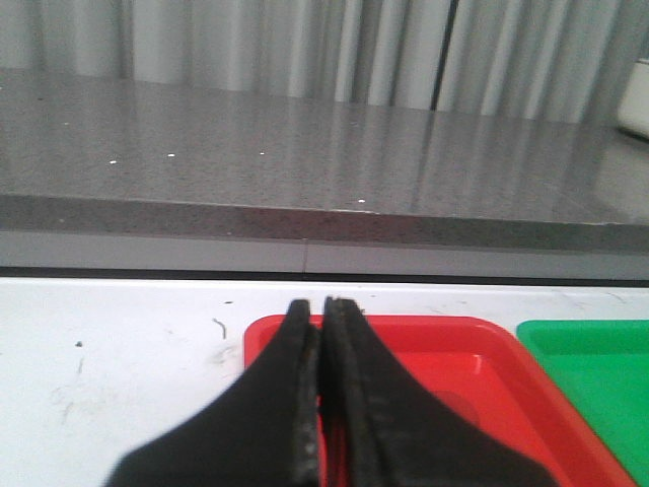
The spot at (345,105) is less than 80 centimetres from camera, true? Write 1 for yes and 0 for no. 0
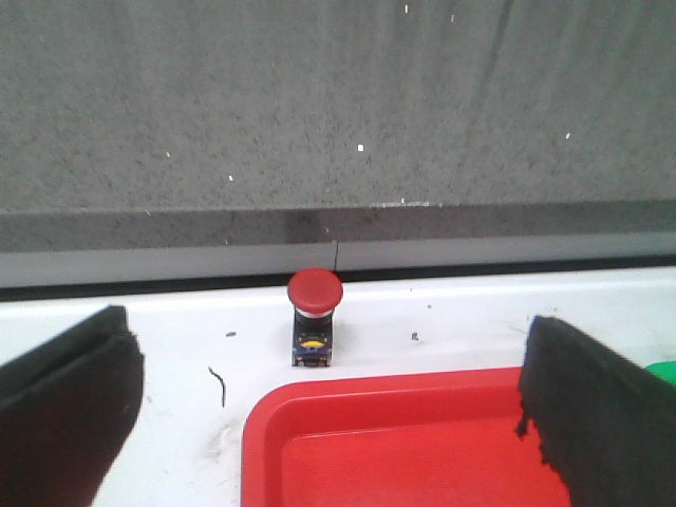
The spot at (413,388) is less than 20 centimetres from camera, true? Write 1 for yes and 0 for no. 0
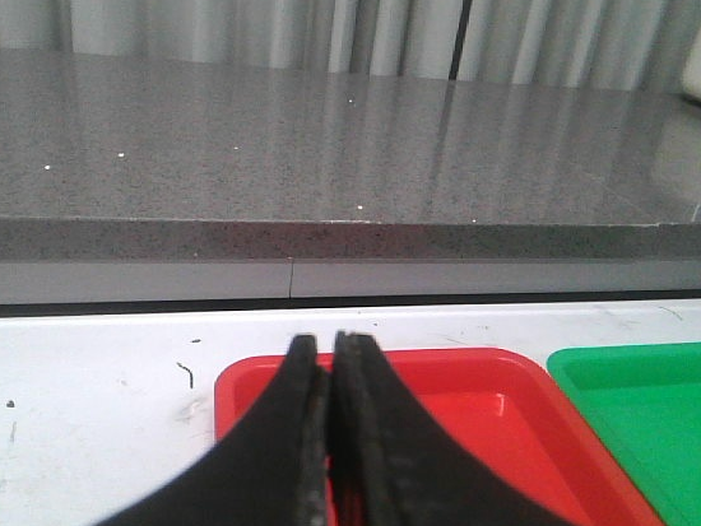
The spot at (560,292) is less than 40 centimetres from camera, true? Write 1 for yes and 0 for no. 0
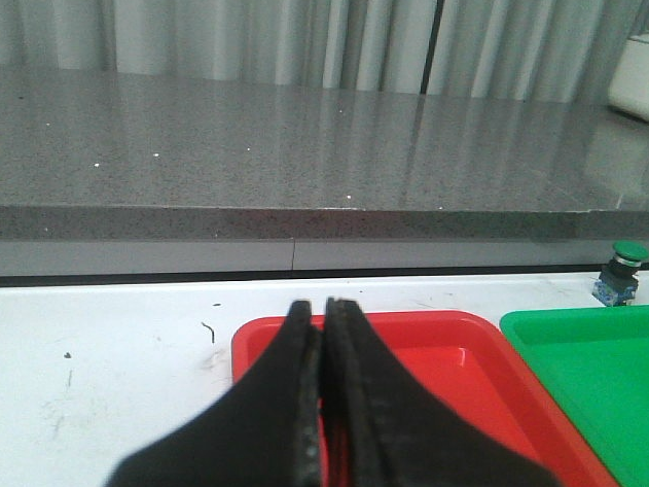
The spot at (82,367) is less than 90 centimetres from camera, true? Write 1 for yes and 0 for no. 1
